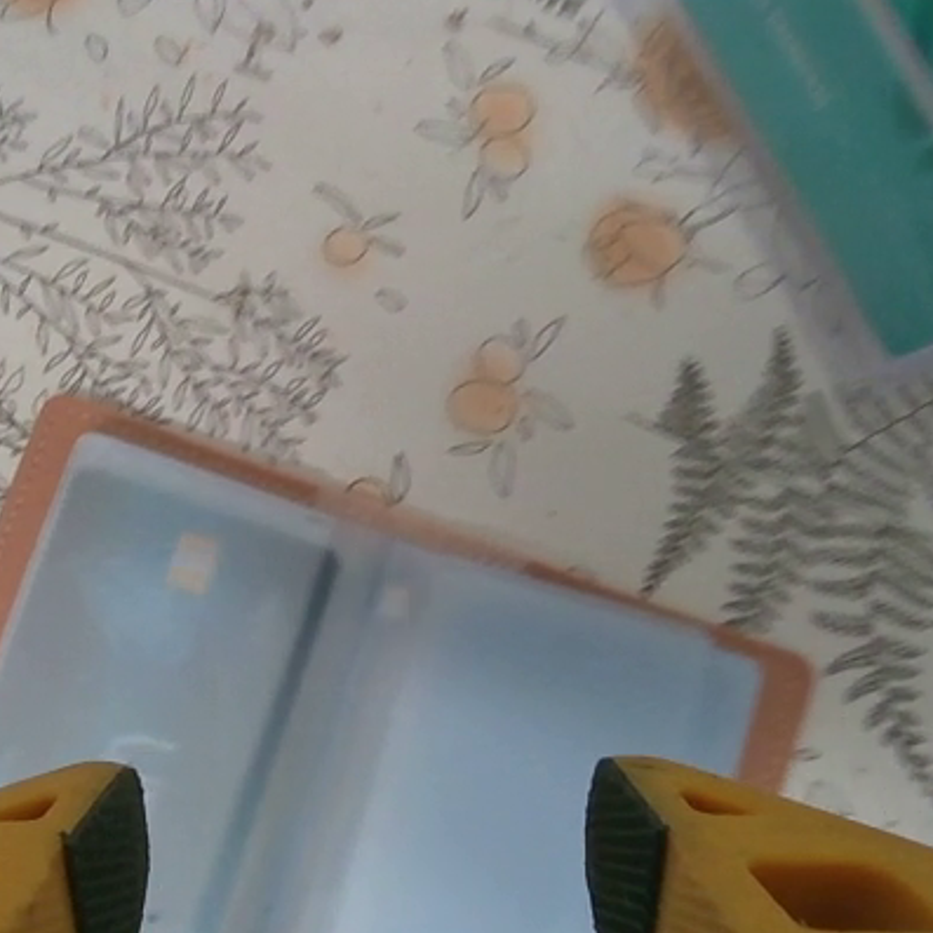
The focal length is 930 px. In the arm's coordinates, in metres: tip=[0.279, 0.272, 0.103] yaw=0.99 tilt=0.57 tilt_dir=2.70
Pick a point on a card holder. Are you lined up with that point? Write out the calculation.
Card holder: pixel (337, 708)
Spot straight below the gripper: (407, 693)
Gap right in the picture ≈ -0.014 m
Gap up in the picture ≈ -0.003 m
Picture right, in the arm's axes = (cos(yaw), sin(yaw)) = (cos(0.99), sin(0.99)) = (0.549, 0.836)
Picture up, in the arm's axes = (-sin(yaw), cos(yaw)) = (-0.836, 0.549)
Move = gap right · picture right + gap up · picture up = -0.014 · (0.549, 0.836) + (-0.003) · (-0.836, 0.549) = (-0.005, -0.013) m
New position = tip + move = (0.279, 0.272) + (-0.005, -0.013) = (0.274, 0.259) m
Distance to move = √((-0.005)² + (-0.013)²) = 0.014 m
Lined up (within 0.02 m)? 0.014 < 0.02, so yes
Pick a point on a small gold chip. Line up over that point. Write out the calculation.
Small gold chip: pixel (191, 565)
Spot straight below the gripper: (407, 693)
Gap right in the picture ≈ -0.042 m
Gap up in the picture ≈ 0.025 m
Picture right, in the arm's axes = (cos(yaw), sin(yaw)) = (cos(0.99), sin(0.99)) = (0.549, 0.836)
Picture up, in the arm's axes = (-sin(yaw), cos(yaw)) = (-0.836, 0.549)
Move = gap right · picture right + gap up · picture up = -0.042 · (0.549, 0.836) + 0.025 · (-0.836, 0.549) = (-0.044, -0.021) m
New position = tip + move = (0.279, 0.272) + (-0.044, -0.021) = (0.235, 0.251) m
Distance to move = √((-0.044)² + (-0.021)²) = 0.049 m
Lined up already (within 0.02 m)? 0.049 ≥ 0.02, so no
